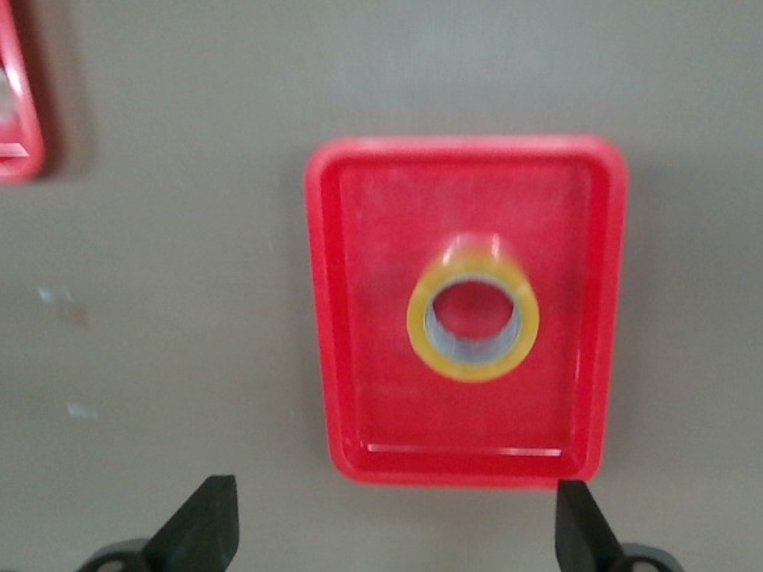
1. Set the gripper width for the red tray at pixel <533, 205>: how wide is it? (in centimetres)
26.3
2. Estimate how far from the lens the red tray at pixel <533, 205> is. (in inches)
18.6
